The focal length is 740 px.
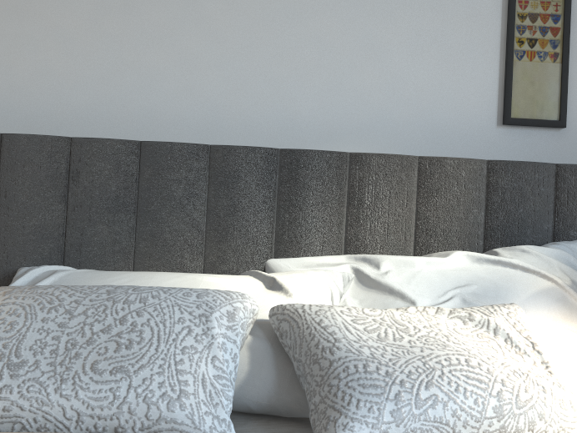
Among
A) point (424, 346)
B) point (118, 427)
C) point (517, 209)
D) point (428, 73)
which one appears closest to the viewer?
point (118, 427)

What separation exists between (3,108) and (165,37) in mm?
463

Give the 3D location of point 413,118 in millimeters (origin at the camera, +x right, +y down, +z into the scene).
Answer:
(330, -258, 1936)

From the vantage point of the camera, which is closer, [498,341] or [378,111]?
[498,341]

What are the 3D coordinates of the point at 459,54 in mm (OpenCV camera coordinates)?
(454, -431, 1932)

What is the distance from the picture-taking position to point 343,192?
1783 mm

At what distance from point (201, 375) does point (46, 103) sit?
1.13 meters

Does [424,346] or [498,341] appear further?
[498,341]

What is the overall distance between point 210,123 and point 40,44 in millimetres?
495

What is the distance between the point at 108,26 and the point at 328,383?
126cm

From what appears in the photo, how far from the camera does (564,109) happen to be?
6.24 feet

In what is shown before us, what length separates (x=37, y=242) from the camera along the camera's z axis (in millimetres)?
1813

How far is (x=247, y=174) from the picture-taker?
1789 mm

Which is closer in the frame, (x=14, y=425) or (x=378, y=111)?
(x=14, y=425)

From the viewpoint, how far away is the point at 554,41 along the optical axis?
191cm

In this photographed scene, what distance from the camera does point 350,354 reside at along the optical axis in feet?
3.81

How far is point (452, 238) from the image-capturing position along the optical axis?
69.5 inches

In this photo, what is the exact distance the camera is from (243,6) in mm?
1959

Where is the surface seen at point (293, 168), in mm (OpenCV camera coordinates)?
(12, -115, 1786)

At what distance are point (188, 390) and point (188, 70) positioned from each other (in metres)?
1.09

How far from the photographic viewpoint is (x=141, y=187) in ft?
5.93

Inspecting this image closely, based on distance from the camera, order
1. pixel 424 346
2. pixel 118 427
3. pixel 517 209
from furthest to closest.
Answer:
pixel 517 209 > pixel 424 346 > pixel 118 427

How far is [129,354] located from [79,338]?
91 mm
